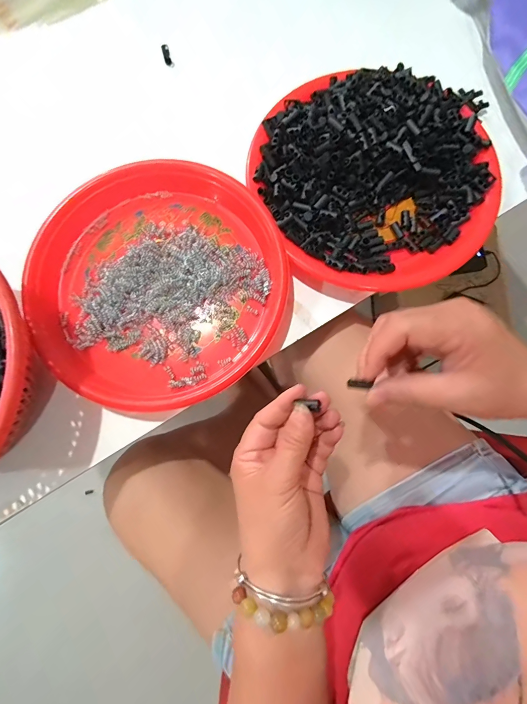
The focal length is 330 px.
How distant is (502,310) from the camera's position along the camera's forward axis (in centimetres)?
82.3

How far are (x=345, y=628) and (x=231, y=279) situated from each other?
331 millimetres

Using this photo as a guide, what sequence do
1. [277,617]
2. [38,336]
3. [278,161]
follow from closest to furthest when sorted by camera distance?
1. [277,617]
2. [38,336]
3. [278,161]

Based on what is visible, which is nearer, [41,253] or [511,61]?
[41,253]

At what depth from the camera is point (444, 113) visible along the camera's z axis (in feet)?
1.08

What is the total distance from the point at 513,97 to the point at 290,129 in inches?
10.10

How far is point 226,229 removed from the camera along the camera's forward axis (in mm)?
357

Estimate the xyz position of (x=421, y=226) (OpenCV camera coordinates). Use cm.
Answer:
(17.2, -13.6, 35.8)

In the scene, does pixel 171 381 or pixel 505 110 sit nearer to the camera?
pixel 171 381

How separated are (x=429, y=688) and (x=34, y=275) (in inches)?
17.01

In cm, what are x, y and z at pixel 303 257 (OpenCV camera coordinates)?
(4.1, -9.6, 33.3)

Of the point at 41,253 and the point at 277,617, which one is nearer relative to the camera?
the point at 277,617

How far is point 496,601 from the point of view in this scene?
0.19 metres

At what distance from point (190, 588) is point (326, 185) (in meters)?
0.45

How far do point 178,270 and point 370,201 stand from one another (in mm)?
214

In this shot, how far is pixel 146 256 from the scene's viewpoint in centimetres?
34.2

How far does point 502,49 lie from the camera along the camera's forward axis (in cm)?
37.5

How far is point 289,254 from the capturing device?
331 mm

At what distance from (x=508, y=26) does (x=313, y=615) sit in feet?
2.02

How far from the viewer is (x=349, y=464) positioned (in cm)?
39.0

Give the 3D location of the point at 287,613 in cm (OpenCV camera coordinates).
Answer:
(1.5, 15.9, 20.0)

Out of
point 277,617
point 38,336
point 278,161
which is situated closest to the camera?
point 277,617

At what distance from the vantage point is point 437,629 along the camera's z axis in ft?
0.62
